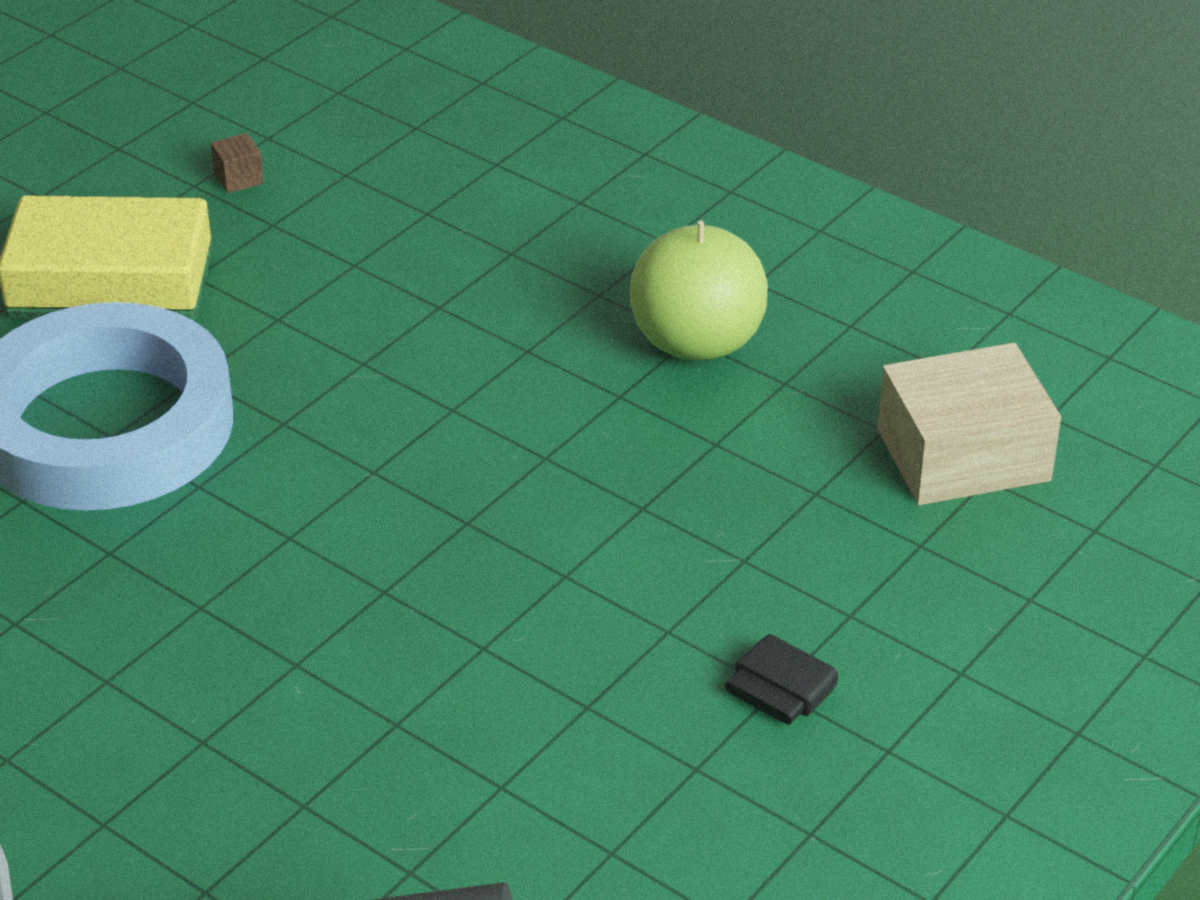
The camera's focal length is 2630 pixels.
<question>I need the actual distance from the sponge at pixel column 105, row 254 to the cube at pixel column 237, row 162, not the on-screen one. Reply in plain English.</question>
<answer>Just about 11cm.</answer>
<question>Does the spot at column 717, row 333 appear closer to the camera than the spot at column 290, row 85 in this picture?</question>
<answer>yes</answer>
<question>Give the depth of the cube at pixel column 237, row 162 relative to the camera. Reply in plain English.</question>
<answer>Its depth is about 126cm.</answer>
<question>what depth is the plug at pixel column 781, row 679 at
Reply in plain English.</question>
<answer>Depth: 101cm.</answer>
<question>For this image, determine the depth of the sponge at pixel column 105, row 254. Reply in plain English.</question>
<answer>I'd estimate 118cm.</answer>
<question>Given the spot at column 138, row 313 and the spot at column 1091, row 267, return the one closer to the camera. Reply in plain English.</question>
<answer>Should be the spot at column 138, row 313.</answer>
